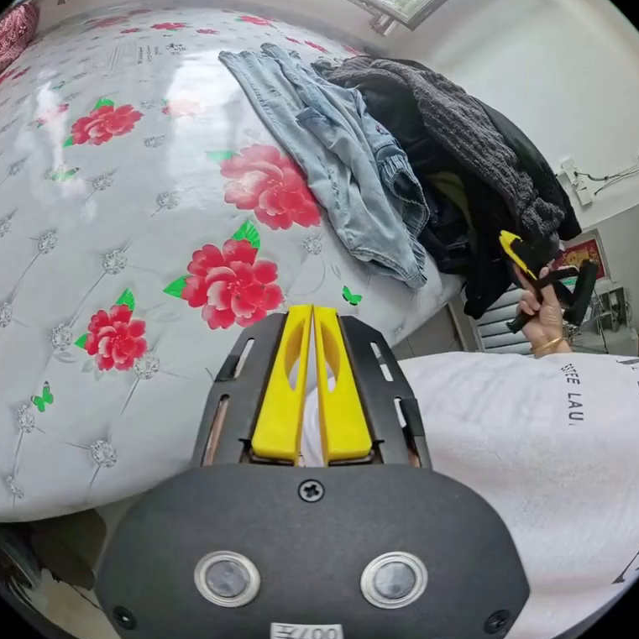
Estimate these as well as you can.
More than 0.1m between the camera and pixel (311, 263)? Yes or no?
Yes
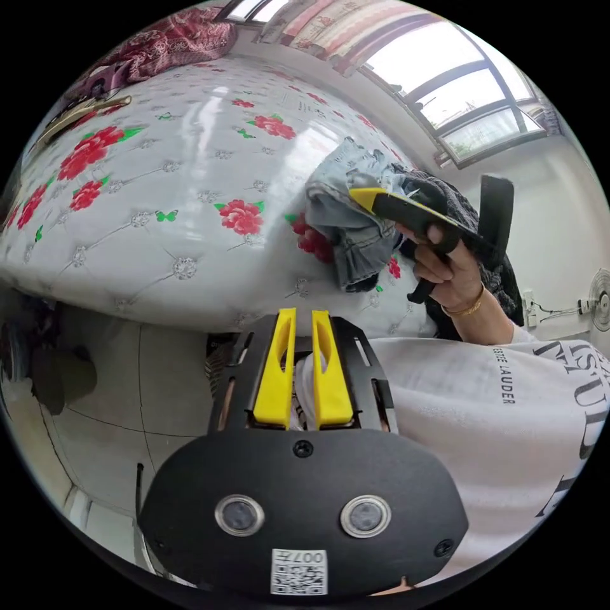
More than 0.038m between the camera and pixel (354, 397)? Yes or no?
Yes
